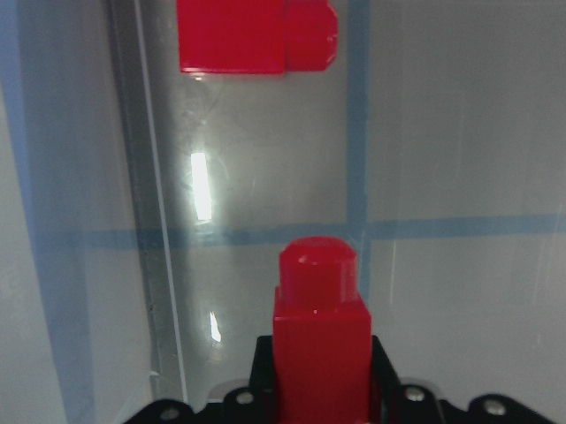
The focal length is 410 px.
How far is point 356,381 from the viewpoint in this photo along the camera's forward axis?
0.416ft

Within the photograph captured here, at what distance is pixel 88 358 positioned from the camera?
0.158m

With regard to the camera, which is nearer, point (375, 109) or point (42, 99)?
point (42, 99)

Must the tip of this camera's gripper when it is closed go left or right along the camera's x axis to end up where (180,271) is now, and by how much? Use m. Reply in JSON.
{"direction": "left", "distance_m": 0.064}

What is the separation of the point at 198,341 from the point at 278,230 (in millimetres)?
72

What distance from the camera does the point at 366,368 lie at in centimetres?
12.8

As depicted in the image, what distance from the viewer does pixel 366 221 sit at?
0.200m

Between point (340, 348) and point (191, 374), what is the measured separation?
4.65 inches

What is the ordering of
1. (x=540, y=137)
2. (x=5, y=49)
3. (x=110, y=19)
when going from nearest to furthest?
(x=5, y=49) → (x=110, y=19) → (x=540, y=137)

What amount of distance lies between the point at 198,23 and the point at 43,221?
0.281 ft

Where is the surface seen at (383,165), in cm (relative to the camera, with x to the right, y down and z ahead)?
(4.6, -2.3, 19.4)

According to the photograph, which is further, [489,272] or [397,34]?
[489,272]

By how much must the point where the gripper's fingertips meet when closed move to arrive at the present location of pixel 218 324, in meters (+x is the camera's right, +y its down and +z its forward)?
(-0.046, -0.001, 0.049)

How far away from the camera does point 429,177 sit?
0.197m

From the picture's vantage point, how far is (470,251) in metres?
0.206

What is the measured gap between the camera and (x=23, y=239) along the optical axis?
0.126 m

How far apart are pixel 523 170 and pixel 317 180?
0.100 metres

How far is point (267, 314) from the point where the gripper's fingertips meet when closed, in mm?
54

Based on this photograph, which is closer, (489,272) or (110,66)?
(110,66)

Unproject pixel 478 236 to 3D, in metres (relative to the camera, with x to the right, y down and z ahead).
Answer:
(0.097, 0.011, 0.205)

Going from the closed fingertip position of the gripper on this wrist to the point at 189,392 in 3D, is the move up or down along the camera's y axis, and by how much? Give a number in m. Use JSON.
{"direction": "down", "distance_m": 0.038}

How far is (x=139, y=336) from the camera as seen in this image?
198 mm

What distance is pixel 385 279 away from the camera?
20.8cm

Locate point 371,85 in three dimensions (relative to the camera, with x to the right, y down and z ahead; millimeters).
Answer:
(39, -58, 185)

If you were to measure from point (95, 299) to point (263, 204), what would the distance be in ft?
0.271

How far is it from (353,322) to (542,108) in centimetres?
14.4

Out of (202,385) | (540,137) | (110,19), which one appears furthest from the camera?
(202,385)
